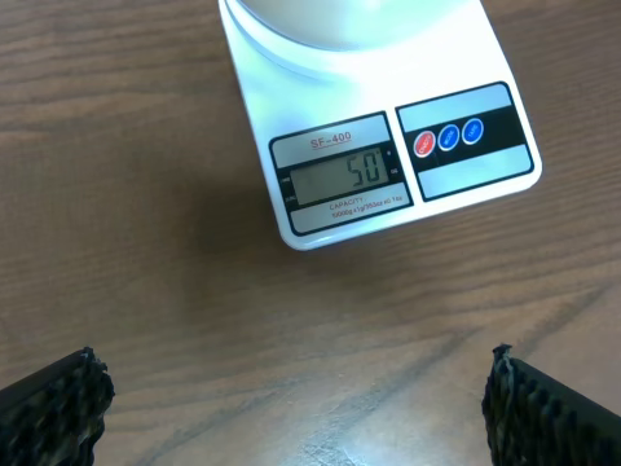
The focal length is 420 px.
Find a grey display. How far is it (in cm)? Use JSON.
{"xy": [353, 172], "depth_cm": 22.7}
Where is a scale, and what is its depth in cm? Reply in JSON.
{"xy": [393, 135], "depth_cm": 23.0}
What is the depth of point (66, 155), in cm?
24.5
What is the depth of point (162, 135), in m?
0.249
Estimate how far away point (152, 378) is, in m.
0.219
